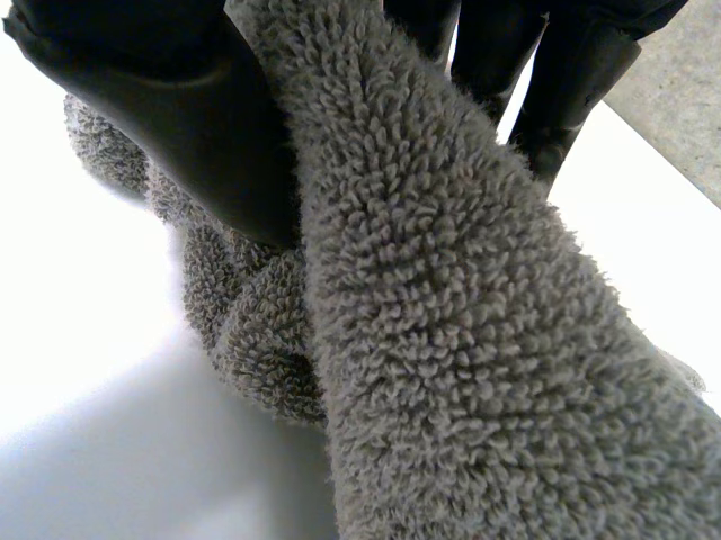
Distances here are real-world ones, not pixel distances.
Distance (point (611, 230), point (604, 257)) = 4.2 cm
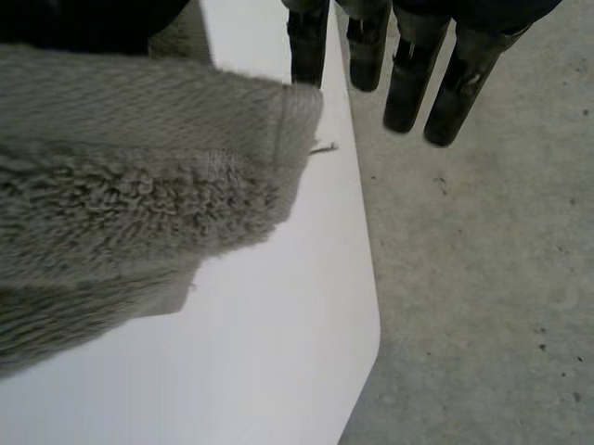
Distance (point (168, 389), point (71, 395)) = 5.2 cm
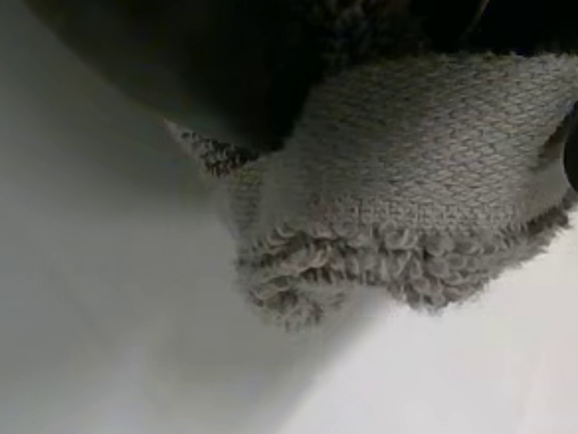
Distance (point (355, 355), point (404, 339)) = 2.5 cm
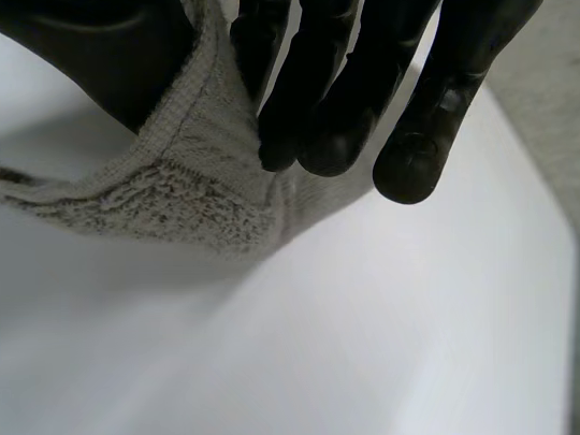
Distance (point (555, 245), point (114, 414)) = 60.2 cm
